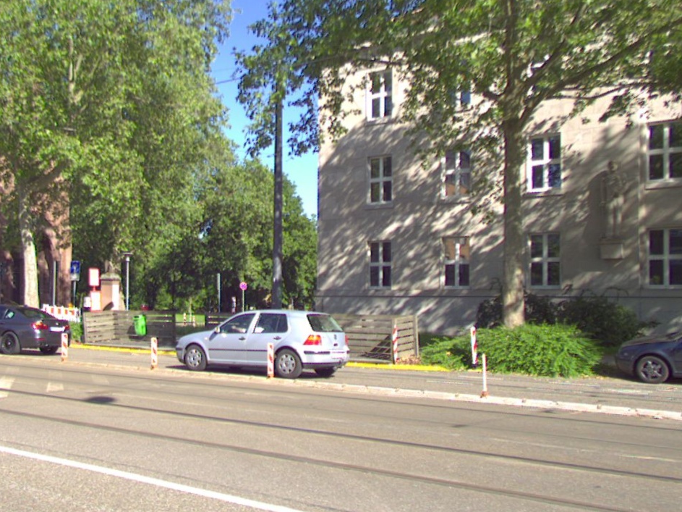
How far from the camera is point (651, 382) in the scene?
16.6m

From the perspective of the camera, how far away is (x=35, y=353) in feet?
63.4

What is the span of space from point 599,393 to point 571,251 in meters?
12.0

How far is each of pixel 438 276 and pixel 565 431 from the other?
20118mm

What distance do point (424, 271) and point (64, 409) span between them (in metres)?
21.0

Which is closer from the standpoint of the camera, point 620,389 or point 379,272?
point 620,389

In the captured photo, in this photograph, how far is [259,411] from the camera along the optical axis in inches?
430

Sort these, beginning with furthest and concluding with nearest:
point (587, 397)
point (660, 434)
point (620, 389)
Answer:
point (620, 389) → point (587, 397) → point (660, 434)

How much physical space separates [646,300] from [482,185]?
22.6ft

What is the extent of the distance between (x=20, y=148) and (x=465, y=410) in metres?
22.2

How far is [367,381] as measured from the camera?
17.4 m

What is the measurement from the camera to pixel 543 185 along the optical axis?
1112 inches

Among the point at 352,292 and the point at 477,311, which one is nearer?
the point at 477,311

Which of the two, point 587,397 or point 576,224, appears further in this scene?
point 576,224

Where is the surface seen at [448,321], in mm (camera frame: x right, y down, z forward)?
(4079, 2493, 29451)

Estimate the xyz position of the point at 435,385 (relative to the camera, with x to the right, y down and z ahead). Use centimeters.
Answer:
(200, 280, 1653)

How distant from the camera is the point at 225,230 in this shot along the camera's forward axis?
70.4 m

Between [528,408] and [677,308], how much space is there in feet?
50.7

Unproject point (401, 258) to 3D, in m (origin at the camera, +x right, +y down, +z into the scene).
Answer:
(2.33, 0.11, 30.58)

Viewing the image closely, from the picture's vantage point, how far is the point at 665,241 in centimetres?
2666

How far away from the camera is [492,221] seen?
78.2 ft

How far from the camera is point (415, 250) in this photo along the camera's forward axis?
30.3 metres

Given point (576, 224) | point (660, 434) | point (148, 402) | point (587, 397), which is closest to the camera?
point (660, 434)
